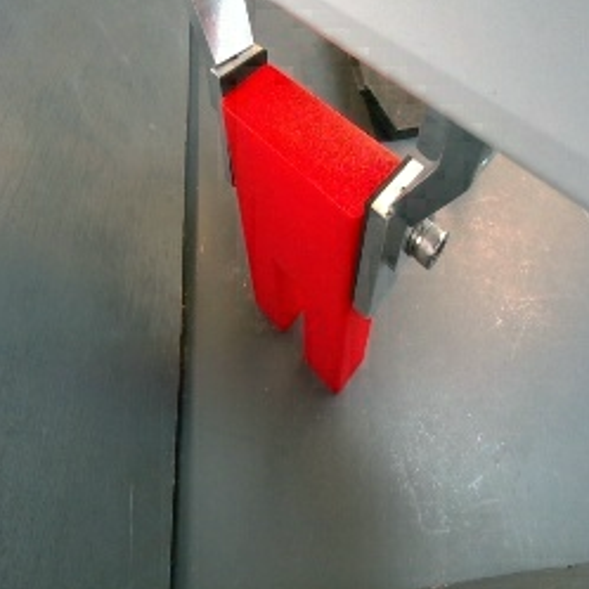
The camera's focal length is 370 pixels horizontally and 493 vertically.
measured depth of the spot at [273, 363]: 19.8 cm
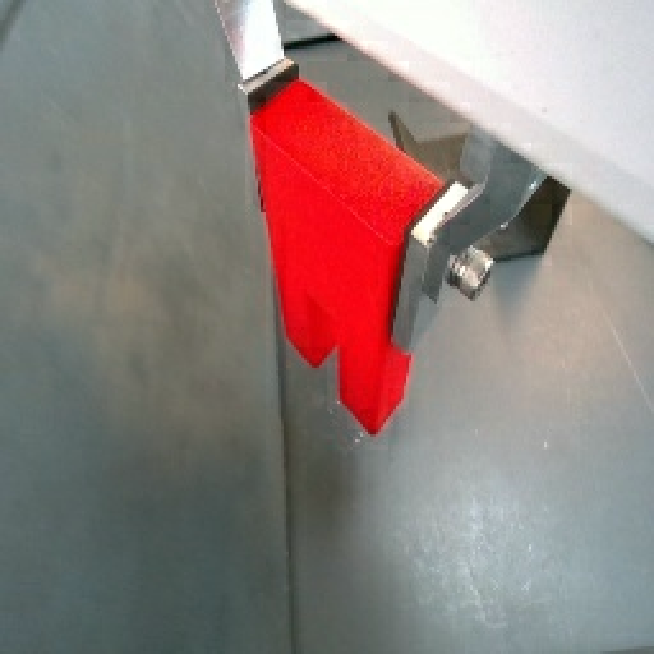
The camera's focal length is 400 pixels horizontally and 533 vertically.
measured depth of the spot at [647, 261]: 31.5 cm
